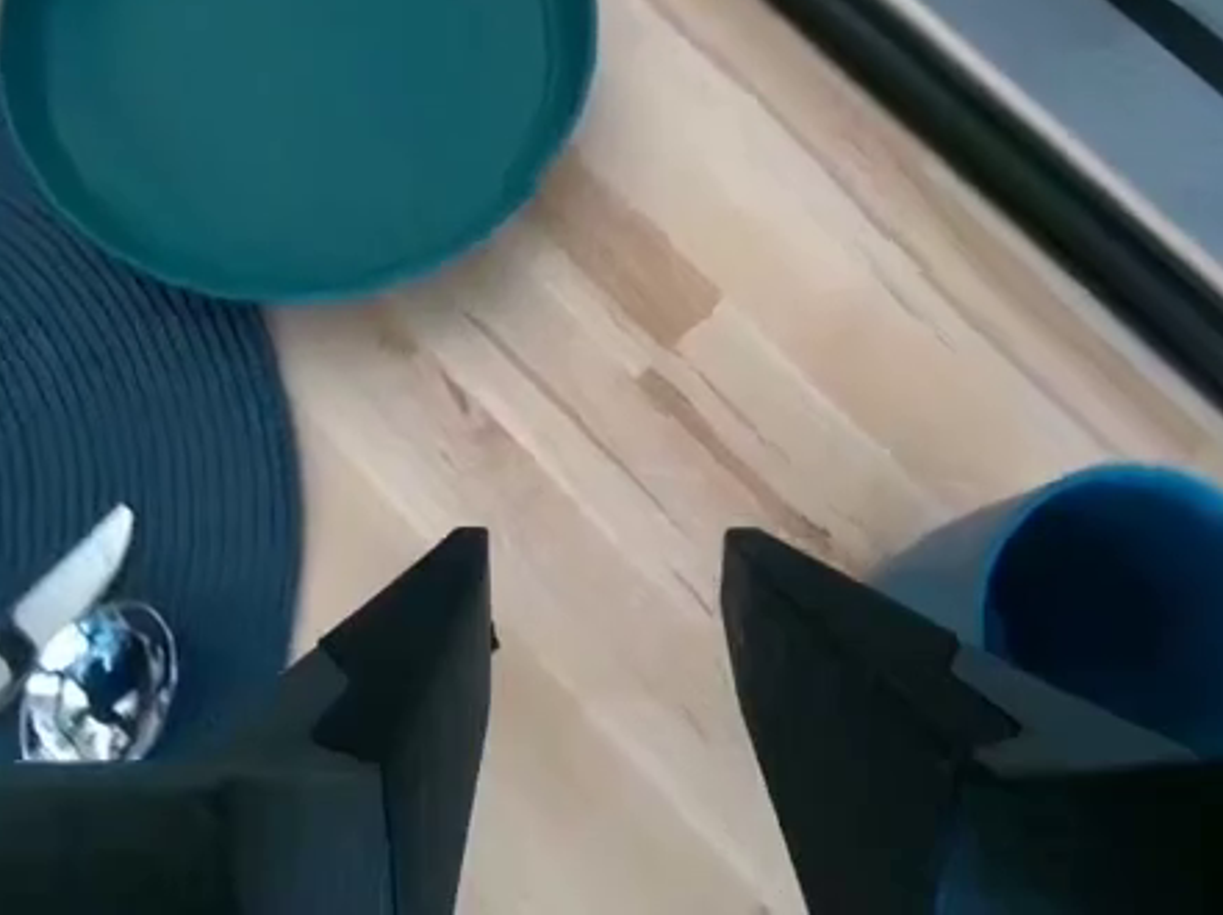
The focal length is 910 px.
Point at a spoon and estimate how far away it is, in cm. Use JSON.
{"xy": [101, 683], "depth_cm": 25.1}
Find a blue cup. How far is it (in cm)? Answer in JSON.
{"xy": [1119, 580], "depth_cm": 24.7}
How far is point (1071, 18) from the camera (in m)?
1.33
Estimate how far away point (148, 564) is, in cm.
29.0
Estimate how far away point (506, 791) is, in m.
0.28
